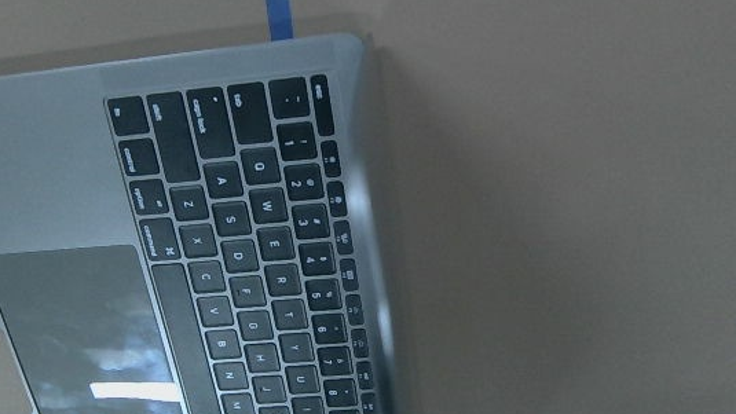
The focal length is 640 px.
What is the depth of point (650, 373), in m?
0.315
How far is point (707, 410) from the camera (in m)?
0.319
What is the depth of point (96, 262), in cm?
31.0
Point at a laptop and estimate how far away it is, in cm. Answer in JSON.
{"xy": [167, 215], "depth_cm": 29.8}
